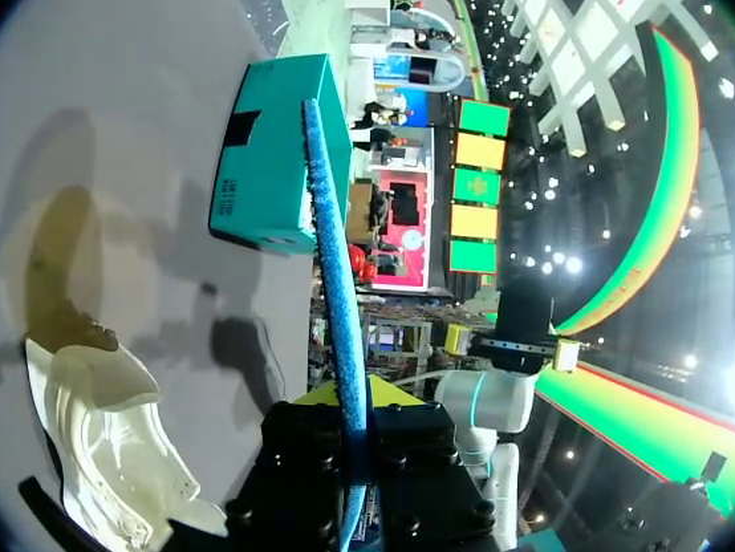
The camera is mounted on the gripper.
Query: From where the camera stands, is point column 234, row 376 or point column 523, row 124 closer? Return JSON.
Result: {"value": "point column 234, row 376"}
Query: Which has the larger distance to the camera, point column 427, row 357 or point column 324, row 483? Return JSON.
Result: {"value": "point column 427, row 357"}
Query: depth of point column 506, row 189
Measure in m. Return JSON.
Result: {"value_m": 6.43}
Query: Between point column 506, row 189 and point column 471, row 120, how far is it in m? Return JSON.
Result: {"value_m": 2.00}
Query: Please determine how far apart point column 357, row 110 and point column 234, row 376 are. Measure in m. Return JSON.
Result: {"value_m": 5.32}
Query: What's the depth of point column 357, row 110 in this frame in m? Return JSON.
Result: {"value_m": 4.63}
